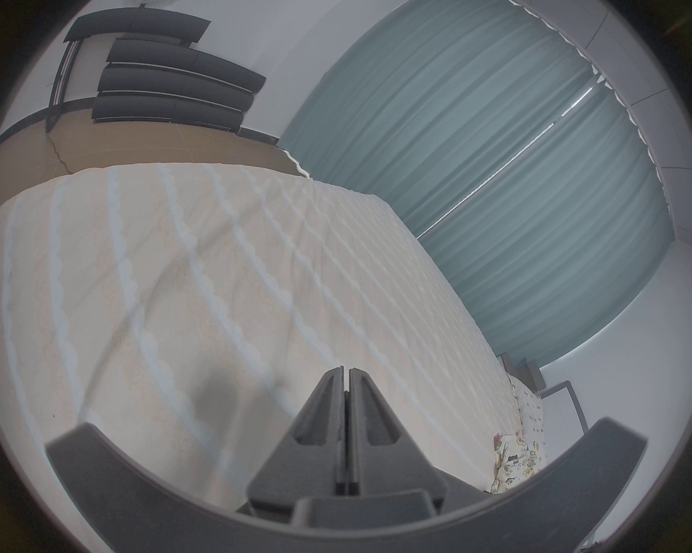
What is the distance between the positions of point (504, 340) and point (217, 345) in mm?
1958

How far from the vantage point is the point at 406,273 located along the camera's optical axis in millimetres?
599

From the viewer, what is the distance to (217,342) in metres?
0.151

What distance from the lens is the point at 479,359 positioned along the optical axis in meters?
0.683

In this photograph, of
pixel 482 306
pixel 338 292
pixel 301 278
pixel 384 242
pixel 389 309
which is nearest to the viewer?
pixel 301 278

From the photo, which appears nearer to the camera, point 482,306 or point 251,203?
point 251,203

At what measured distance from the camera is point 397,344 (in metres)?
0.338

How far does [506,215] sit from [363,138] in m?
1.280

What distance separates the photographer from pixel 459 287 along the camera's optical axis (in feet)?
4.417

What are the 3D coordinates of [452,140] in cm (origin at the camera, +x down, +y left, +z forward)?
(-99.3, -78.6, 105.8)

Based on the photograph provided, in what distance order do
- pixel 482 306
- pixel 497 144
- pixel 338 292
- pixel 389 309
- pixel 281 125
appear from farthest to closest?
1. pixel 281 125
2. pixel 482 306
3. pixel 497 144
4. pixel 389 309
5. pixel 338 292

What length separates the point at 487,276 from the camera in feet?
3.993

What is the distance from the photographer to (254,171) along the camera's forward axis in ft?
1.098

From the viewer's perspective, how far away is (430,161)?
1.186m

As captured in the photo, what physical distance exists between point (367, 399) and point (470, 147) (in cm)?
162.5

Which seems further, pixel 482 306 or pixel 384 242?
pixel 482 306

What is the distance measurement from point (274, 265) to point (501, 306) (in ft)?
5.523

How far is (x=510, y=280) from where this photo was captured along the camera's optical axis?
1137mm

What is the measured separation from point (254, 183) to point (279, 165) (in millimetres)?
1504

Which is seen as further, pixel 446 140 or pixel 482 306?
pixel 482 306

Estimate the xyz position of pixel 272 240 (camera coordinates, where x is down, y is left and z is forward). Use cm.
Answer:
(-5.6, 11.4, 28.0)

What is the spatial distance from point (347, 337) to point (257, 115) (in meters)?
2.026

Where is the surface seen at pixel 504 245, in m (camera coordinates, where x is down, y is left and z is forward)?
(-0.224, -1.158, 1.099)
